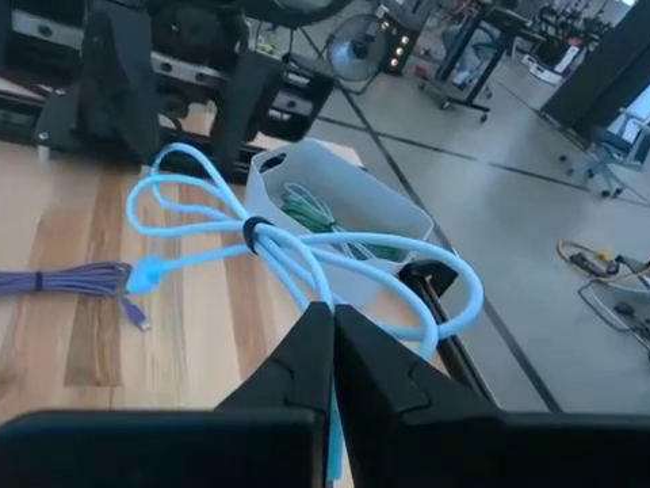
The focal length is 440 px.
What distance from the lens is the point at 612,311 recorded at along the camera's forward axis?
2.86 meters

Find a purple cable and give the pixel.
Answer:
[19,285]

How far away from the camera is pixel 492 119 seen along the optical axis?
17.155 ft

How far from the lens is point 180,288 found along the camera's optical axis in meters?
0.40

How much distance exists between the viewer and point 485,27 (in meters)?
4.89

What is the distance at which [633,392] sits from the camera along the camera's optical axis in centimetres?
229.0

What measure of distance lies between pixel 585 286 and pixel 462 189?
1037 millimetres

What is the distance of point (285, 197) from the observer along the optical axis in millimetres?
552

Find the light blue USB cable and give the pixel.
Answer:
(263, 244)

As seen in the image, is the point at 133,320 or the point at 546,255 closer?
the point at 133,320

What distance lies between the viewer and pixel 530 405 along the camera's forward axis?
1.88 metres

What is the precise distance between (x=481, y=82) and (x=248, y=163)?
5.02m

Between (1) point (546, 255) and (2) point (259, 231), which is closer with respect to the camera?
(2) point (259, 231)

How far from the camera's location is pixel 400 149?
3.50 m

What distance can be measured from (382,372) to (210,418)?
4.1cm

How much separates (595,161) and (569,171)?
37.8 centimetres

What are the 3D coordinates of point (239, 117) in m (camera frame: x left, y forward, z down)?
(0.046, 0.230, -0.066)

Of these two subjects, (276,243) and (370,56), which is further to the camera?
(370,56)

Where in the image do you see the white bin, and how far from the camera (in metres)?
(351, 217), 0.573 metres

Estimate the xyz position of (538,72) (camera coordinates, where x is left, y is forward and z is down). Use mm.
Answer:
(-2757, 5977, -2226)
